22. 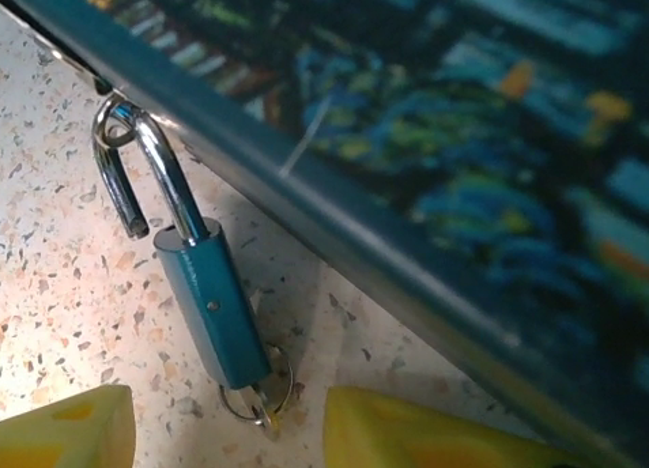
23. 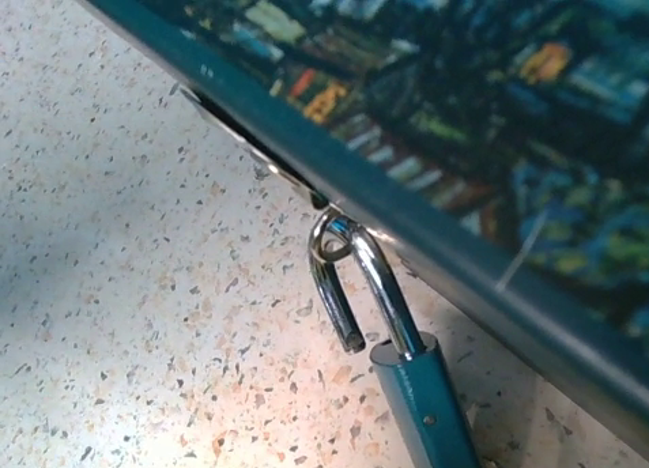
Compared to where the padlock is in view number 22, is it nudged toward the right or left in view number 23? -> right
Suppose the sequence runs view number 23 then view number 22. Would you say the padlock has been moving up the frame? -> yes
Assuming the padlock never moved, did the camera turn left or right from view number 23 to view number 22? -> right
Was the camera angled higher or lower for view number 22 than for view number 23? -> lower
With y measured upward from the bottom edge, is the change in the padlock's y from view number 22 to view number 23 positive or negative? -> negative
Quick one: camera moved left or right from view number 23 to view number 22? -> right
